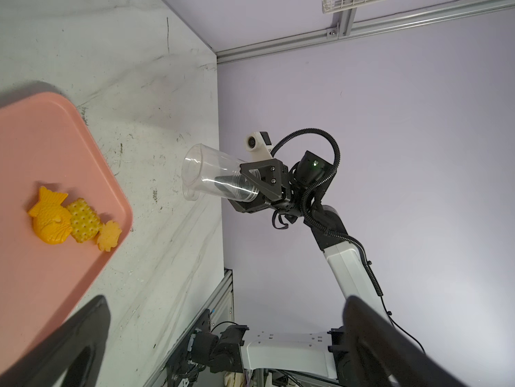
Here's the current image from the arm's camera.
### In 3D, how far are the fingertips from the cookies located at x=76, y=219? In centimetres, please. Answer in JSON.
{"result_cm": 27.6}

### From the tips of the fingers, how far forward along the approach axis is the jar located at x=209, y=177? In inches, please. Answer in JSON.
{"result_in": 9.1}

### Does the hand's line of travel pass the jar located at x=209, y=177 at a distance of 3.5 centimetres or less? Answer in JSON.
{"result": false}

